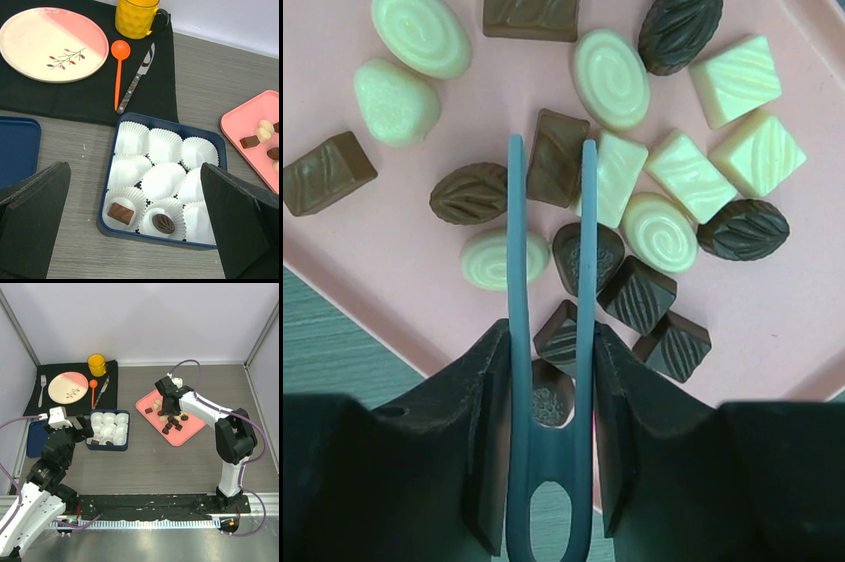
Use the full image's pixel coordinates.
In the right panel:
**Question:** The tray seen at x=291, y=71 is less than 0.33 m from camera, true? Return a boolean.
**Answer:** true

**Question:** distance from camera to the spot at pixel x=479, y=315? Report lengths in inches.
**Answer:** 8.3 in, roughly.

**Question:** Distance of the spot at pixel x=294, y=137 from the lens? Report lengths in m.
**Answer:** I'd estimate 0.185 m.

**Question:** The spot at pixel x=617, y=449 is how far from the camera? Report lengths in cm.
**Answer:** The spot at pixel x=617, y=449 sits about 7.6 cm away.

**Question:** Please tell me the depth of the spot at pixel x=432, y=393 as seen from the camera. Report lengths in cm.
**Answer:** 8.6 cm, roughly.

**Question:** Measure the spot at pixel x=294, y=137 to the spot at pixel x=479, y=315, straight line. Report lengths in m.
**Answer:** About 0.106 m apart.

